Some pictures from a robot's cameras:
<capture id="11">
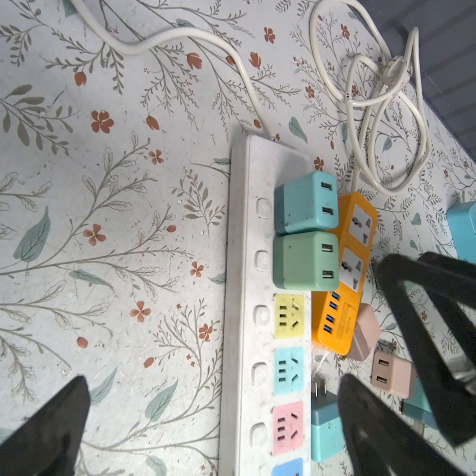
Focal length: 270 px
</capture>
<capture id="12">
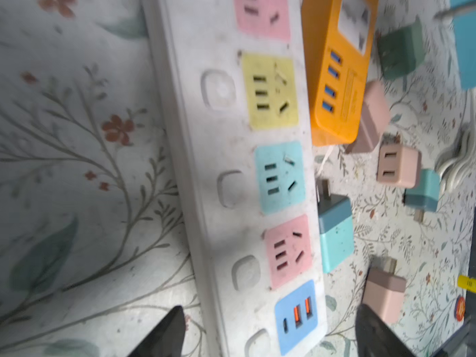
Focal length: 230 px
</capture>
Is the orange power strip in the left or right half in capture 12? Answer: right
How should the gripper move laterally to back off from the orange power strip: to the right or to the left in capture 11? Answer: left
